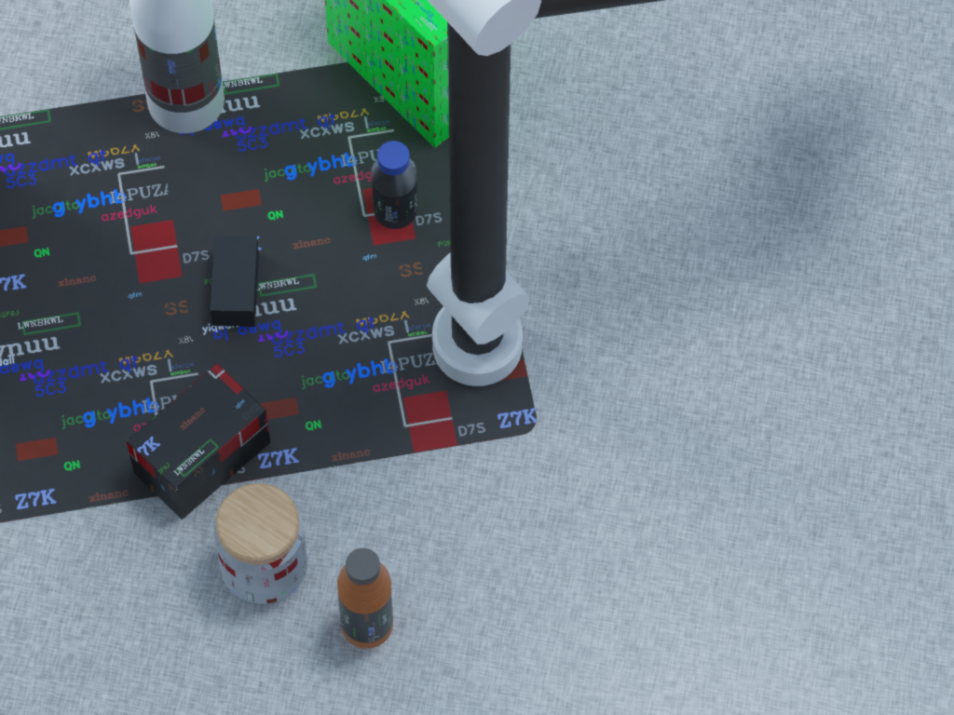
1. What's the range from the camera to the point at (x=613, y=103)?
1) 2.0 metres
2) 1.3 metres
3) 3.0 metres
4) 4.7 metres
3) 3.0 metres
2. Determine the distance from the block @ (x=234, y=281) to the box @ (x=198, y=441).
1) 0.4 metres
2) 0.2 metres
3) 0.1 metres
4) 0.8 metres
2) 0.2 metres
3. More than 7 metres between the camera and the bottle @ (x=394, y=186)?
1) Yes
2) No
2) No
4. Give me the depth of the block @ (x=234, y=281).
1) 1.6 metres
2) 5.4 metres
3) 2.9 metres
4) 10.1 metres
3) 2.9 metres
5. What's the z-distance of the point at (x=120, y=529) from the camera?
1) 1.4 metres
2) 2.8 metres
2) 2.8 metres
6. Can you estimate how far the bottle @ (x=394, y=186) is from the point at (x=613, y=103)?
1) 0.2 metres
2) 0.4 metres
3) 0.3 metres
3) 0.3 metres
